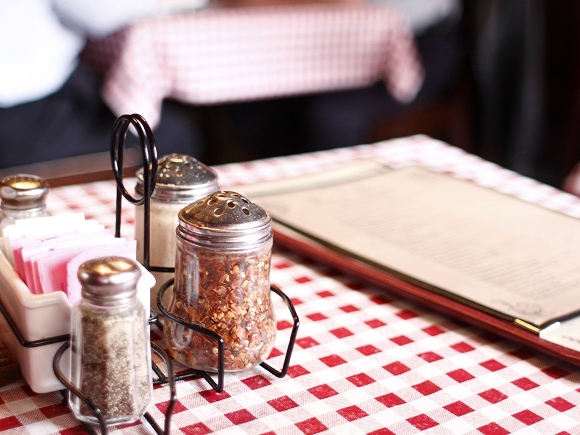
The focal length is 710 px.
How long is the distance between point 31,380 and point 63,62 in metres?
1.63

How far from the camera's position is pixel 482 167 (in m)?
1.32

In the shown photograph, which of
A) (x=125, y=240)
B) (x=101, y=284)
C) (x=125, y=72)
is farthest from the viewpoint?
(x=125, y=72)

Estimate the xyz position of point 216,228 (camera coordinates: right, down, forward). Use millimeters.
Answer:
(-62, 9, 604)

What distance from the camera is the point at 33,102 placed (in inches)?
80.2

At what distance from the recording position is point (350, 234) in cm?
95

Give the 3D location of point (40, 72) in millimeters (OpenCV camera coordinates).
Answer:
(-700, -407, 1998)

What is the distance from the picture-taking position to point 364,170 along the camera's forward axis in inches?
47.3

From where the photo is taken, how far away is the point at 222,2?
2.59m

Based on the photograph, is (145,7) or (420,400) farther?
(145,7)

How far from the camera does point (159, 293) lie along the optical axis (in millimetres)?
702

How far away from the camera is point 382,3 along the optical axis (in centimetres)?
281

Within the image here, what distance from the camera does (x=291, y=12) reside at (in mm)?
2355

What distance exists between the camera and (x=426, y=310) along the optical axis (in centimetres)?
83

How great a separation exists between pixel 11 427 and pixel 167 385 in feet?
0.45

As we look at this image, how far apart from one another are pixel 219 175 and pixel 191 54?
110 centimetres

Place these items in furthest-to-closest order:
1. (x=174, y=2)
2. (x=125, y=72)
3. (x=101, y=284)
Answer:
(x=174, y=2) → (x=125, y=72) → (x=101, y=284)

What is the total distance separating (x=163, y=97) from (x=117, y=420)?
1.94 meters

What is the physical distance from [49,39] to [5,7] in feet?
0.45

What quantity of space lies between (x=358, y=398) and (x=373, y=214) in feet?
1.32

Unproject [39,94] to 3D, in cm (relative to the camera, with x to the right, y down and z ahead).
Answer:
(-72, -35, 204)

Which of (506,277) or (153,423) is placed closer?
(153,423)
